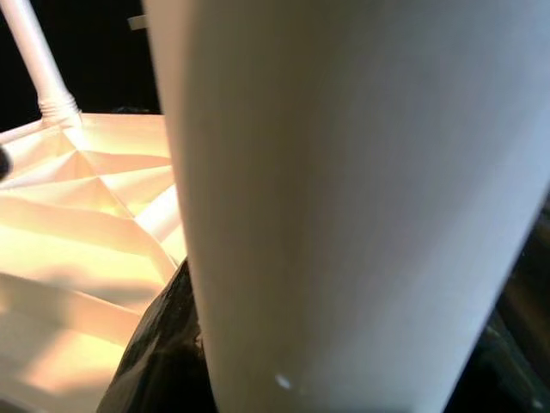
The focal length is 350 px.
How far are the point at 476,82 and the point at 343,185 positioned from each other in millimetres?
21

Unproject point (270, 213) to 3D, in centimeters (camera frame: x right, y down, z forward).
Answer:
(-0.1, 0.2, 5.2)

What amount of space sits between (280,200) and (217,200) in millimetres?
11

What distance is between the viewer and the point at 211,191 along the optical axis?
5.6 cm

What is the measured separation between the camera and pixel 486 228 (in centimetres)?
5.4

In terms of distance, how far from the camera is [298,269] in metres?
0.054

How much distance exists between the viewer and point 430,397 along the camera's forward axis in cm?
5.9

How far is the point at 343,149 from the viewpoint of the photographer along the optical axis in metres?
0.047

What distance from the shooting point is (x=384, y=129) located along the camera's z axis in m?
0.046

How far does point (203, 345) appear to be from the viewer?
63 mm

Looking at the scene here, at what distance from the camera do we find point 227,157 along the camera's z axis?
52 millimetres

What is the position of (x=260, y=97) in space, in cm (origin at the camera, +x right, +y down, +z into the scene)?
(-0.2, -1.4, 4.7)

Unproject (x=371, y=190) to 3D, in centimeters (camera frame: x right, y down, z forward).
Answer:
(1.4, -0.2, 4.9)

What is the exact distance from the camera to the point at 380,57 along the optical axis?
0.042 m

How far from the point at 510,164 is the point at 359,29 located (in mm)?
29
